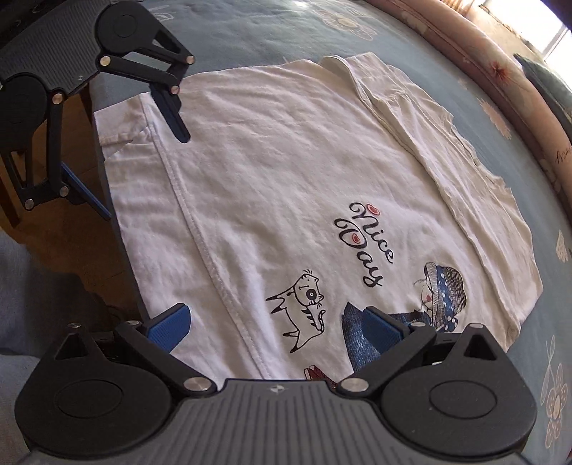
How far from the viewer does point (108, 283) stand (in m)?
0.641

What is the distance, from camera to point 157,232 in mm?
193

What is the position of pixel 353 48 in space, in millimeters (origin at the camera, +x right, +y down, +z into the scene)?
(149, -382, 395)

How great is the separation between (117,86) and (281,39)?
276 millimetres

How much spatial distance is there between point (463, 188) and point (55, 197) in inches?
16.71

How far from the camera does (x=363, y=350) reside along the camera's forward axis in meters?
0.188

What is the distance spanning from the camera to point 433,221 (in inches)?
10.04

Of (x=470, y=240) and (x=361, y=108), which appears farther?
(x=361, y=108)

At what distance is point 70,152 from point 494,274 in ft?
4.331

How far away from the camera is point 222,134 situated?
0.241 m

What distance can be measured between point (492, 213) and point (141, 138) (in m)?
0.447

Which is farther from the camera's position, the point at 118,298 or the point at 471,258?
the point at 118,298

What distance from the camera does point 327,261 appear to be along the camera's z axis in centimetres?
20.8

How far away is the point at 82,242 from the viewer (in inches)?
26.36

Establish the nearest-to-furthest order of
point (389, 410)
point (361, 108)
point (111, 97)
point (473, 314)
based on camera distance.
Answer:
1. point (389, 410)
2. point (473, 314)
3. point (111, 97)
4. point (361, 108)

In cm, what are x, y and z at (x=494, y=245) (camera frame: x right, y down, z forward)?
(27.7, 0.0, 25.4)

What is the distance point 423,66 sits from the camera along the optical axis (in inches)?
18.13

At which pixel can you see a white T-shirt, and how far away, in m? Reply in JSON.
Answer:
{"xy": [286, 161], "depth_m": 0.243}
